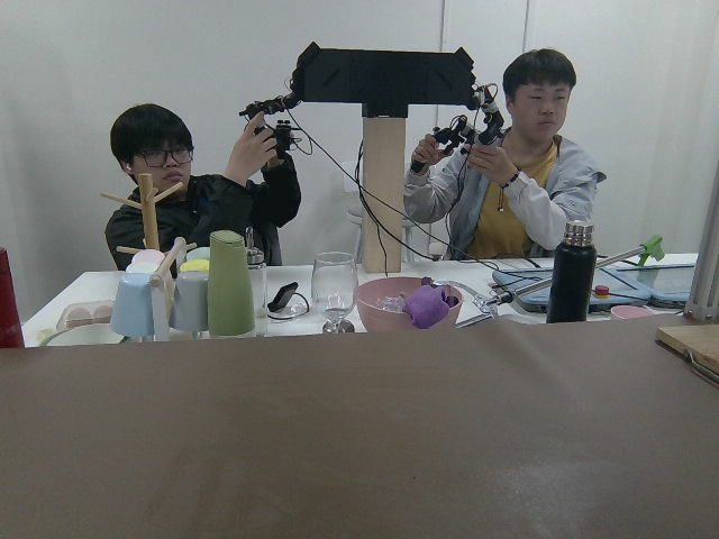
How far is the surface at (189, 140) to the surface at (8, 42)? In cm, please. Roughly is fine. Just about 139 cm.
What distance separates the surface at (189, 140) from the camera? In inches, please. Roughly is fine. Maybe 57 in.
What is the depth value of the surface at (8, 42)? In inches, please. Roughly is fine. Roughly 86 in from the viewpoint.
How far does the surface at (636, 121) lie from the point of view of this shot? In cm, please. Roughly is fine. That's 279 cm.
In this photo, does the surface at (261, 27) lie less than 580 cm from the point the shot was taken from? Yes
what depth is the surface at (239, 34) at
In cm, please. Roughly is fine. I'd say 233 cm.
